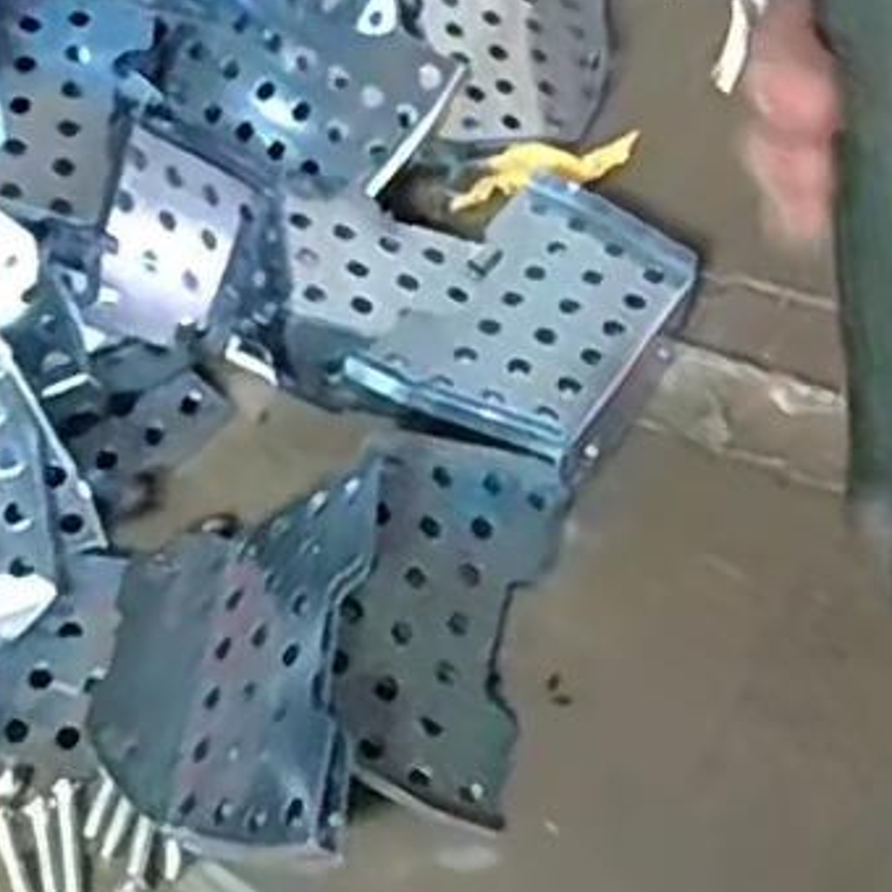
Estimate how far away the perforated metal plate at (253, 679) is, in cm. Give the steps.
Edges: (372, 454), (327, 853)
Actual size ≈ 7.4 cm
Size in pixels = √((372 - 327)² + (853 - 454)²) = 402 px
Focal length ≈ 1630 px
Distance = focal length × actual size / size in pixels = 1630 × 7.4 / 402 = 30.0 cm
